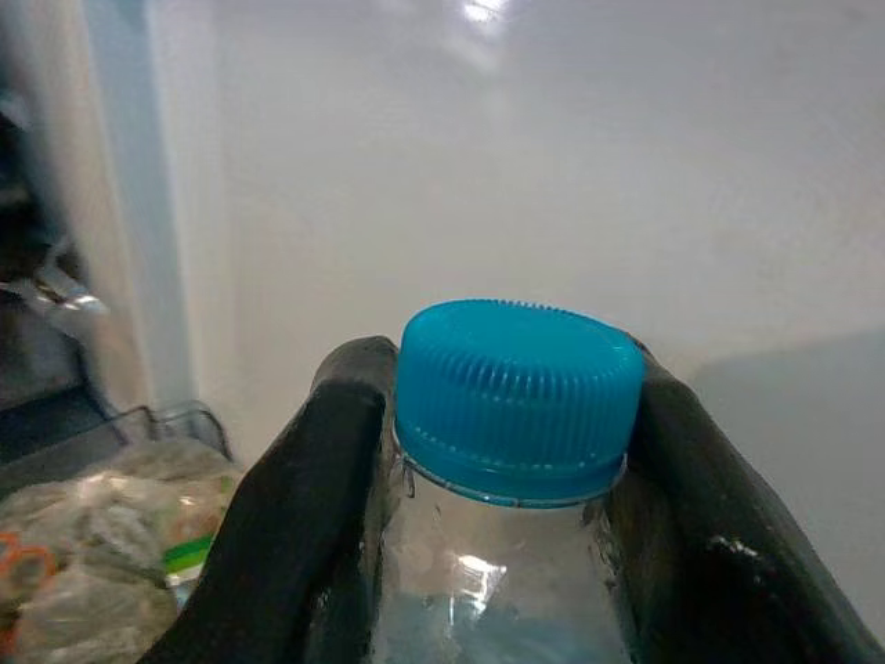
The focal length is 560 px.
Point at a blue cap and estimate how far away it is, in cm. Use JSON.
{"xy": [519, 393], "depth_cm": 6.1}
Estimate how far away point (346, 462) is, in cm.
6.2
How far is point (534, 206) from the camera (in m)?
0.128
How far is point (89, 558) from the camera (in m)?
0.221
